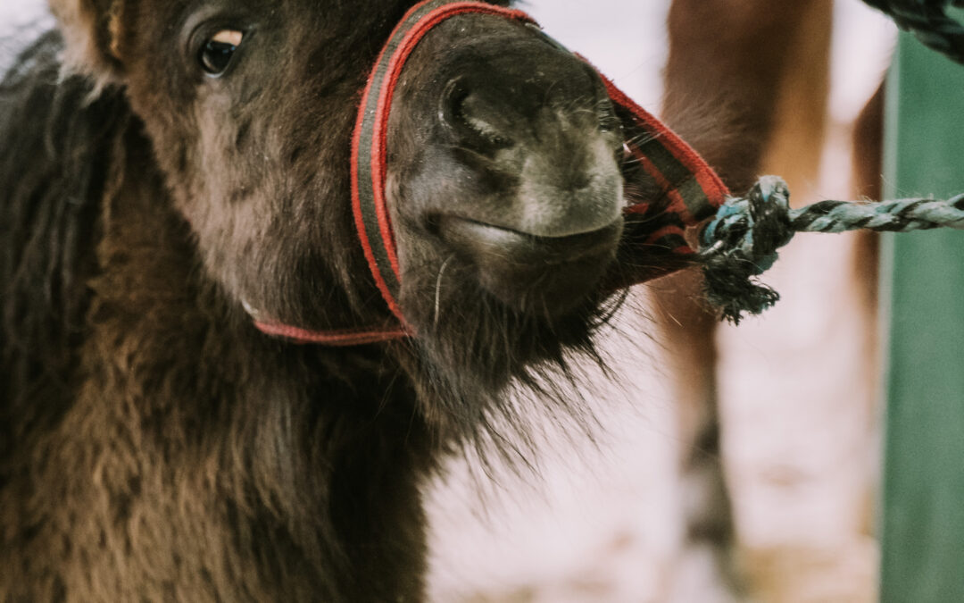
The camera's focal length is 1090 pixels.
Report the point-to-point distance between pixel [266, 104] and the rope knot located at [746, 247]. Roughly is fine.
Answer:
Approximately 35 cm.
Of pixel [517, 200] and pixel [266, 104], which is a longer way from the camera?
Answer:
It's pixel [266, 104].
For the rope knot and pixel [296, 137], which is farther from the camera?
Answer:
Pixel [296, 137], by depth.
